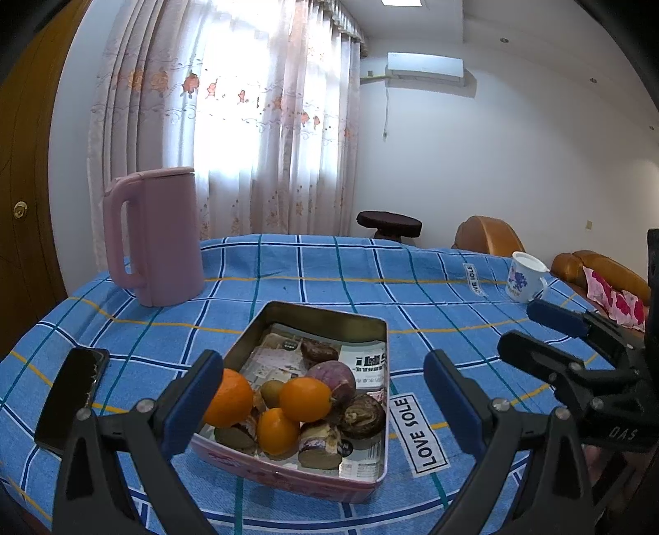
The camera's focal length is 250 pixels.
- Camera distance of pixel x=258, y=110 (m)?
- Around 1.166 m.
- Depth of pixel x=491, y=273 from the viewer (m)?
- Depth: 0.520 m.
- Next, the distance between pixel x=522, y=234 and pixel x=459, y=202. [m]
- Just about 0.799 m.
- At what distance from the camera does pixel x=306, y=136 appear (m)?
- That's 1.639 m.
